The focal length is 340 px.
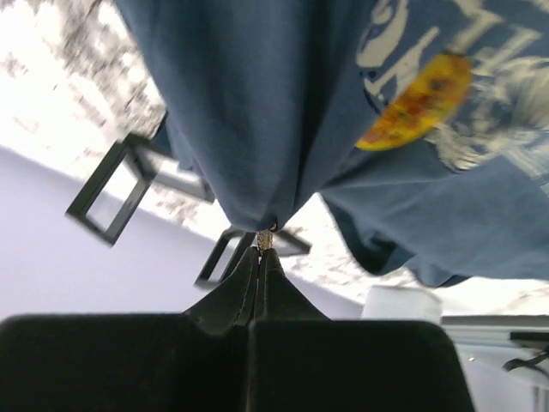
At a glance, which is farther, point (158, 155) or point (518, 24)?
point (158, 155)

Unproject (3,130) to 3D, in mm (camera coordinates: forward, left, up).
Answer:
(380, 313, 90)

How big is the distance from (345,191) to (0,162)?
0.52m

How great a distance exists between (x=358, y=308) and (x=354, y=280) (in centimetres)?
14.9

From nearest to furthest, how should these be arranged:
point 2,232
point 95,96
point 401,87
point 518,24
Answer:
point 518,24 → point 401,87 → point 95,96 → point 2,232

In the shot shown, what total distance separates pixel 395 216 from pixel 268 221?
8.1 cm

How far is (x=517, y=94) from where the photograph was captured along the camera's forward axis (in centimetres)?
11.8

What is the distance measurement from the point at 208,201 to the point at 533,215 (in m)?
0.25

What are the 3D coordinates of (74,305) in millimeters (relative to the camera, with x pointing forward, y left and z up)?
(444, 270, -128)

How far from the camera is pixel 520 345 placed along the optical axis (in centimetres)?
40.0

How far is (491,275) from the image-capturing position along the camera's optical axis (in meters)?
0.21

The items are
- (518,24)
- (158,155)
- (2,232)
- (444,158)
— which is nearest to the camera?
(518,24)

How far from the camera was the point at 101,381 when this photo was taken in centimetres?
3.0

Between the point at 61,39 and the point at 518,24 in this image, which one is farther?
the point at 61,39

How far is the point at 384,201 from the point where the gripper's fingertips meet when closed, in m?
0.08

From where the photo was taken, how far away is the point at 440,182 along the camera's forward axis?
0.17m

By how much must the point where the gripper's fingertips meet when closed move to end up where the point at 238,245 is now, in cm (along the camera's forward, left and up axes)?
(16.4, 2.9, -1.5)

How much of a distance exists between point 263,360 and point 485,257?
8.42 inches

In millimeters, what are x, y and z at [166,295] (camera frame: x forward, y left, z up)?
(477, 157, -122)

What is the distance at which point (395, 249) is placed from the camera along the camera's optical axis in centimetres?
25.7

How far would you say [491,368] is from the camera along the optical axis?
58.4 centimetres

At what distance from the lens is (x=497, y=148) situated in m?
0.14

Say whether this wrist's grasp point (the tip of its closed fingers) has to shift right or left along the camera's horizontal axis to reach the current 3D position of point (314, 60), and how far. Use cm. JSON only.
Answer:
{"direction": "right", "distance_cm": 2.0}

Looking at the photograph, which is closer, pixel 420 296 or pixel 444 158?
pixel 444 158

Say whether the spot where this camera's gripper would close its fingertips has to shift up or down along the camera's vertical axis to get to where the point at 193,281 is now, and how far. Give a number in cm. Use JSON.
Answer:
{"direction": "down", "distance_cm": 8.5}

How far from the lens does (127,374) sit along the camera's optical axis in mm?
30
